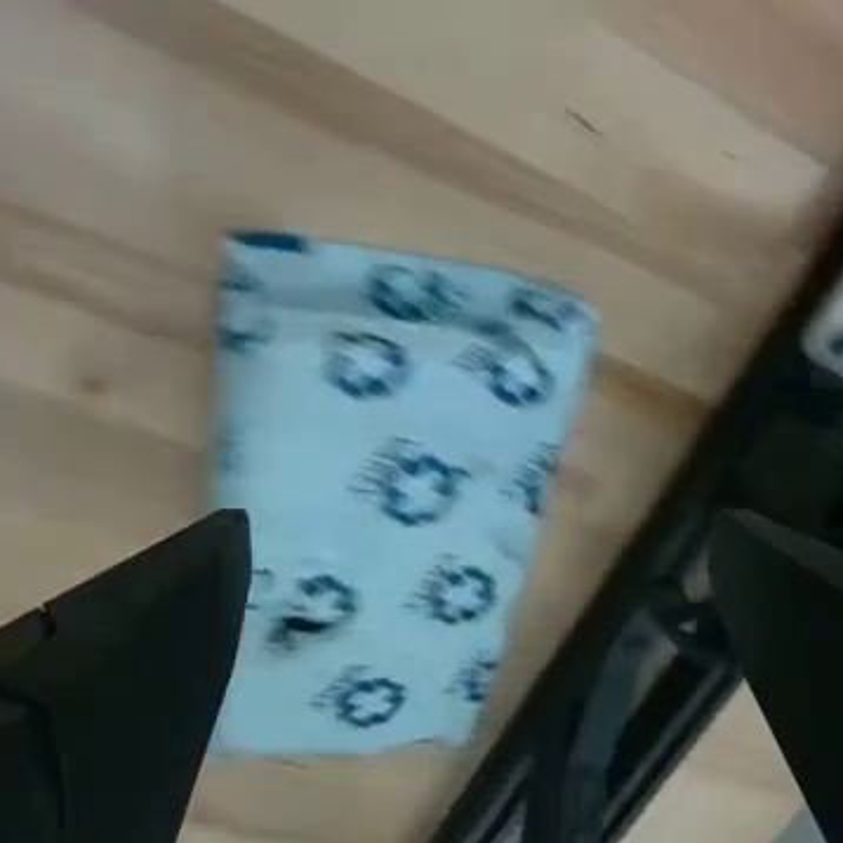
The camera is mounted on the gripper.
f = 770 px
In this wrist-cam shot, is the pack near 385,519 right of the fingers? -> no
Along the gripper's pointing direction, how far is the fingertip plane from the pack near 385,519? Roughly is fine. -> ~0.12 meters
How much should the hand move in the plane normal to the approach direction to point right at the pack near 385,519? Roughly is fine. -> 0.02 meters left, 0.05 meters down
